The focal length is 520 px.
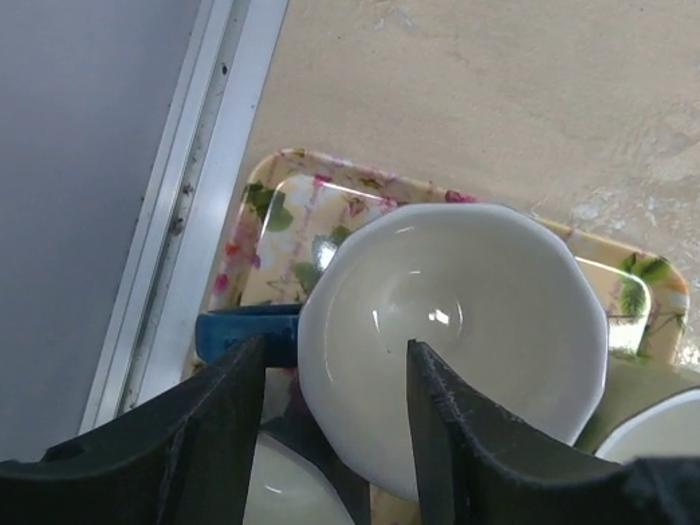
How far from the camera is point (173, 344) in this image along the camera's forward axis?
28.4 centimetres

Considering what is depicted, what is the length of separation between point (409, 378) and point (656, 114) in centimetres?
21.2

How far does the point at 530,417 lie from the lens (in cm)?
14.4

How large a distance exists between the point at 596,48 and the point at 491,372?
189 millimetres

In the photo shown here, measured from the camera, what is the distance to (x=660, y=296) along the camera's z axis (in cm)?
24.1

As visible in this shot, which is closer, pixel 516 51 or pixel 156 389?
pixel 516 51

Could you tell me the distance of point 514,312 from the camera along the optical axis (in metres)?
0.146

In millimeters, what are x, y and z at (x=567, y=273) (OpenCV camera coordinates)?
(58, 3, 138)

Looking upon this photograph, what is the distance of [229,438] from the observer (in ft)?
0.326

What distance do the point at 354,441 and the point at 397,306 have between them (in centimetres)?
3.9

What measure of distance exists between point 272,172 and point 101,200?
0.305 feet

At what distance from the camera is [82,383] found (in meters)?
0.290

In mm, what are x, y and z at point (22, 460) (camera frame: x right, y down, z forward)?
(-165, 99, 264)

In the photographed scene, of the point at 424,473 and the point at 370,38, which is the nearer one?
the point at 424,473

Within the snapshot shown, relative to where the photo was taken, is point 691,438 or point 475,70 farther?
point 475,70

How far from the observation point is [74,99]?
0.228 m

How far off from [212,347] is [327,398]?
39 mm

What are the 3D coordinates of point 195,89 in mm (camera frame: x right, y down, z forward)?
(-84, -94, 285)

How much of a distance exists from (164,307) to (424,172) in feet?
0.512

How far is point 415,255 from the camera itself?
14.8 cm

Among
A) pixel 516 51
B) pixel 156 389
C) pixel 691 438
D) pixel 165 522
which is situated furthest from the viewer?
pixel 156 389

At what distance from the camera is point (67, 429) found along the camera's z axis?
0.291 meters

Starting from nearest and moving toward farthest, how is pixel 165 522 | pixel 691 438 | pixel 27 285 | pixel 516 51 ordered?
pixel 165 522
pixel 691 438
pixel 27 285
pixel 516 51
